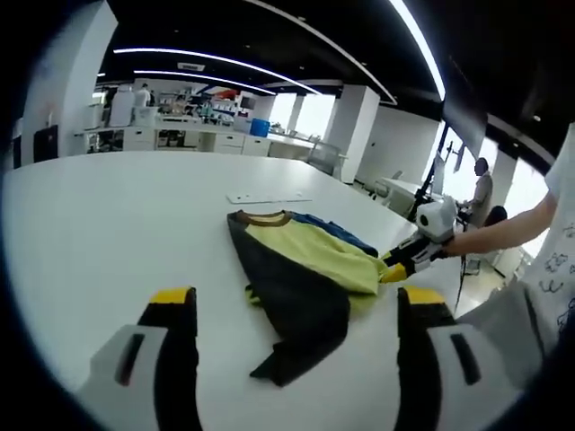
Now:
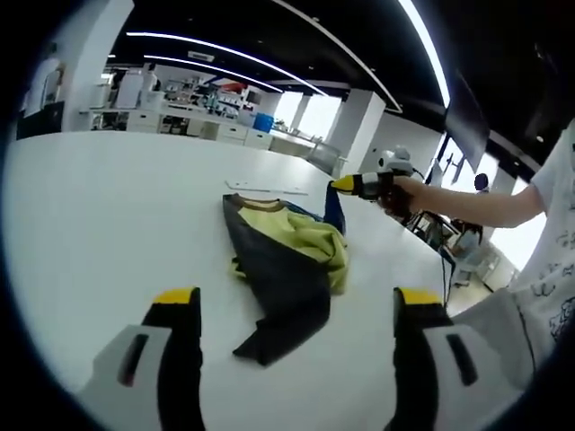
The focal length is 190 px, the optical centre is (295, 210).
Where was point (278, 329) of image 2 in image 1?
[296, 349]
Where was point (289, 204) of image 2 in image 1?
[295, 214]
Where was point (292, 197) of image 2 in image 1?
[296, 206]
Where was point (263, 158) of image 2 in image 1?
[263, 166]
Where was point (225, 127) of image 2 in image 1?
[221, 136]
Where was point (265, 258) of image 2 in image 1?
[276, 278]
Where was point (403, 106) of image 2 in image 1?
[398, 97]
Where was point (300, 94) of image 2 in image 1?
[294, 95]
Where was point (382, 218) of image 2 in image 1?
[388, 216]
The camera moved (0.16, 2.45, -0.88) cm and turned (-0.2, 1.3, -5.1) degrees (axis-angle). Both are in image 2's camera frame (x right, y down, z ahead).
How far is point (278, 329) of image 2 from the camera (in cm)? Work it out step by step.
In image 1: (296, 349)
Lens distortion: too large to triangulate
Depth: about 18.5 cm
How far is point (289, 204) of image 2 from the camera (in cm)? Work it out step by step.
In image 1: (295, 214)
Lens distortion: small
Corrected for the turn = (295, 214) rotated by (0.2, -1.3, 5.1) degrees = (290, 213)
Parallax in y = 213 - 204 = 9 px, too small to triangulate
Depth: about 52.4 cm
